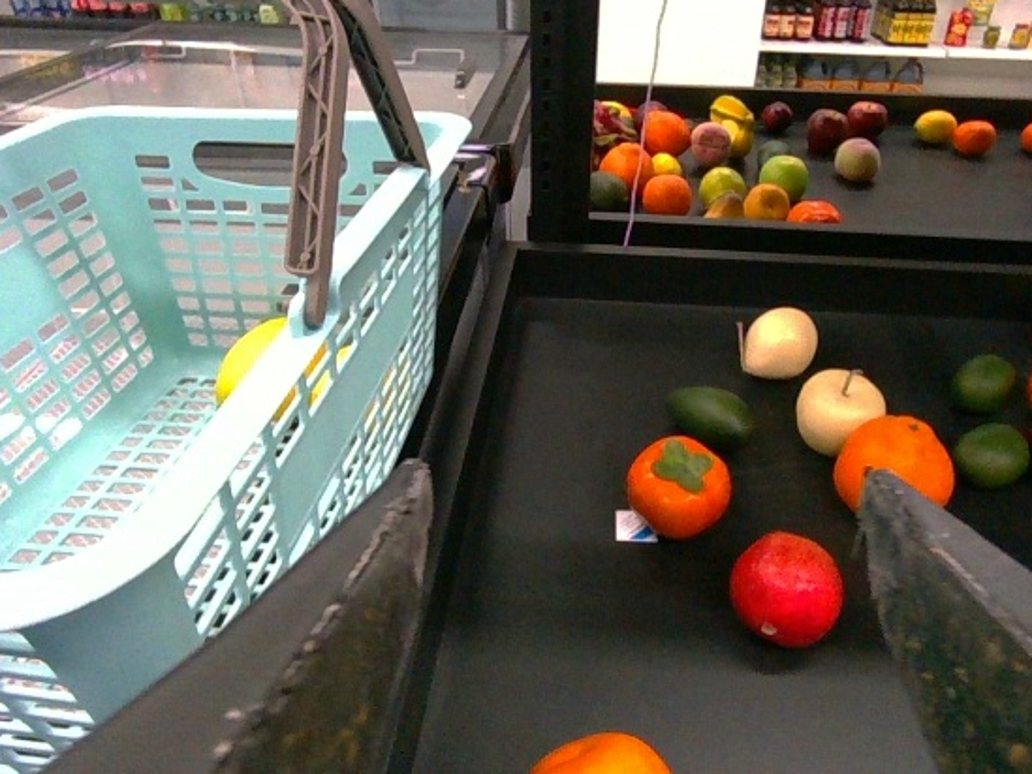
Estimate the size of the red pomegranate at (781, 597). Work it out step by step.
Physical size ≈ 7.9 cm
Opposite edges: (754, 631), (821, 548)
Size in the image = √((821 − 754)² + (631 − 548)²) = 107 px
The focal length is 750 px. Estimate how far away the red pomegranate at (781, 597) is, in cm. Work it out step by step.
Depth = focal length × physical size ÷ size in the image = 750 × 7.9 ÷ 107 = 55.4 cm
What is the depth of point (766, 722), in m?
0.51
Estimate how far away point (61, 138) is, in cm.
47.2
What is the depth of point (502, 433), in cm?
75.6
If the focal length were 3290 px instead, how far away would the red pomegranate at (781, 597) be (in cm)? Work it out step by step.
Depth = focal length × physical size ÷ size in the image = 3290 × 7.9 ÷ 107 = 242.9 cm
